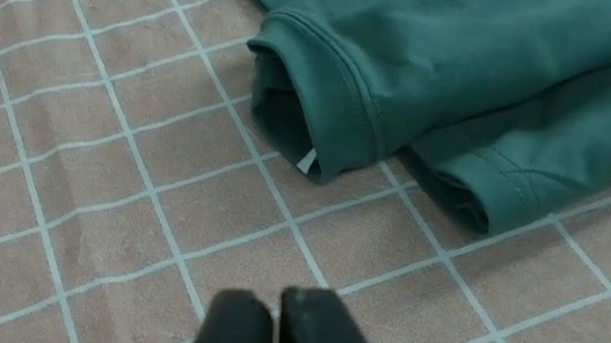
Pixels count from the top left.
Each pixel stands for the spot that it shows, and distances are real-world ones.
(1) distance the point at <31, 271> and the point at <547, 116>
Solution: 21.4 centimeters
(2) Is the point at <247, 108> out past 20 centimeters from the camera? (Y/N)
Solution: Y
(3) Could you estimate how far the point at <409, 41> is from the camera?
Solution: 43.0 centimeters
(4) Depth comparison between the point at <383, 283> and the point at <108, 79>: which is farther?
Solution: the point at <108, 79>
